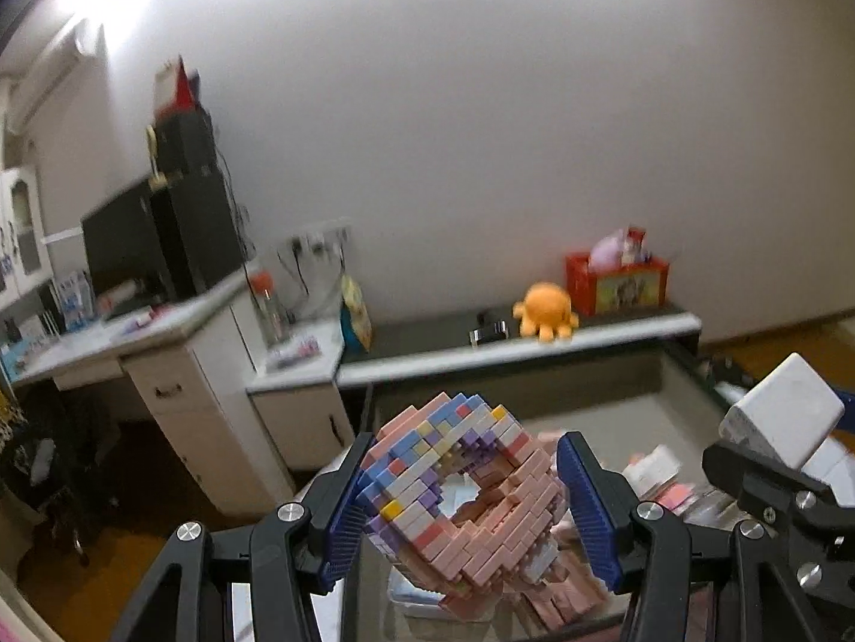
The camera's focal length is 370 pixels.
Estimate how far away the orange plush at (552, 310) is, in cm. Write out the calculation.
True size ≈ 17.2 cm
Edge pixels: (518, 322), (571, 304)
Size in the image = √((571 − 518)² + (322 − 304)²) = 56 px
Distance from the camera = focal length × true size ÷ size in the image = 370 × 17.2 ÷ 56 = 113.6 cm
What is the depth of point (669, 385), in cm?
31.2
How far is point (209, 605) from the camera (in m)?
0.043
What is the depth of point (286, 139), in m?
0.989
